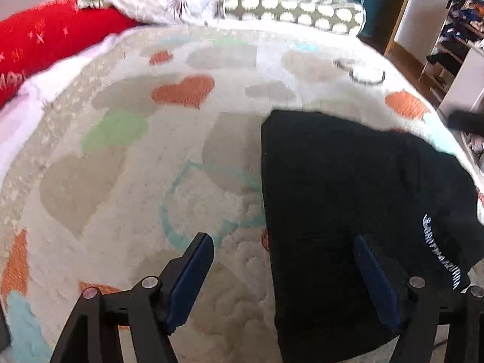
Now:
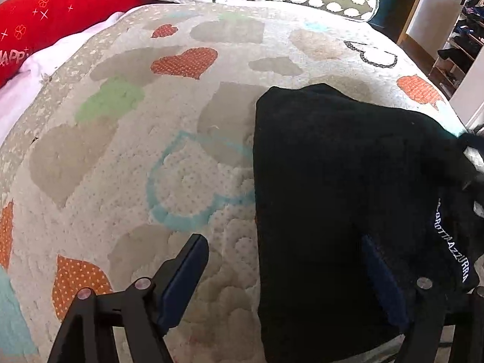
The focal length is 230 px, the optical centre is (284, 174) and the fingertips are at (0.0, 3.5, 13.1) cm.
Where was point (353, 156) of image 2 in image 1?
[349, 175]
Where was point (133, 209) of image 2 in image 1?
[150, 235]
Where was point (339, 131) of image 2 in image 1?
[335, 153]
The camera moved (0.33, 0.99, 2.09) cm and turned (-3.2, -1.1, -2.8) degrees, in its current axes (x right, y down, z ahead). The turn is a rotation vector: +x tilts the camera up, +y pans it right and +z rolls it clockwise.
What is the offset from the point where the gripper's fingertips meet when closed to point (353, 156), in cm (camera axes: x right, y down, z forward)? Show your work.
Match in image 1: (349, 175)
Lens distortion: small
Without the rotation = (349, 175) rotated by (3.2, 1.1, 2.8) degrees = (354, 165)
Shift in y = 165 - 156 = 9 px, too small to triangulate
Depth by eye ≈ 15.0 cm
Right of the camera = (x - centre x) * depth / focal length = (353 - 284) * 15.0 / 230 = 4.5 cm
Down from the camera = (y - centre y) * depth / focal length = (156 - 174) * 15.0 / 230 = -1.2 cm
From the fingertips = (right, down, depth) - fingertips = (4.5, -1.2, 15.0) - (0.0, 3.5, 13.1) = (4.5, -4.7, 1.9) cm
Is that point where the fingertips would close? no
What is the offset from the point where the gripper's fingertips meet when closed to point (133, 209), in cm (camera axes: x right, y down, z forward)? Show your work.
Match in image 1: (150, 235)
Lens distortion: too large to triangulate
Depth by eye ≈ 13.8 cm
Right of the camera ≈ -10.8 cm
Down from the camera ≈ 2.5 cm
From the fingertips = (right, down, depth) - fingertips = (-10.8, 2.5, 13.8) - (0.0, 3.5, 13.1) = (-10.8, -1.0, 0.7) cm
Is that point where the fingertips would close? no
